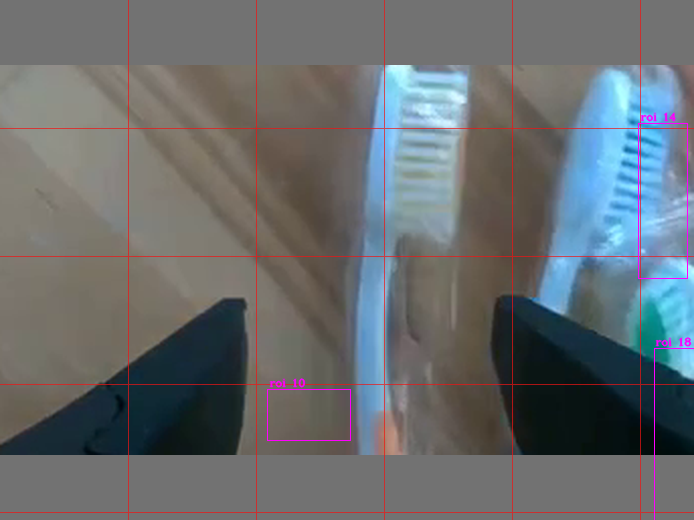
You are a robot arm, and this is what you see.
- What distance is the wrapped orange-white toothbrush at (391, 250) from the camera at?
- 12.2 centimetres.
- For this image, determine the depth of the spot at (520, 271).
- 13.1 centimetres.
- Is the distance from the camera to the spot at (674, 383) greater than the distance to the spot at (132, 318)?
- No.
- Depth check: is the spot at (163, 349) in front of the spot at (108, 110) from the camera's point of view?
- Yes.
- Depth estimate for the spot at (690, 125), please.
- 12.9 centimetres.
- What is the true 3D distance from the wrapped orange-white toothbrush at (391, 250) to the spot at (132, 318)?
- 5.2 centimetres.
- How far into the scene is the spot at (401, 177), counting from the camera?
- 11.7 centimetres.
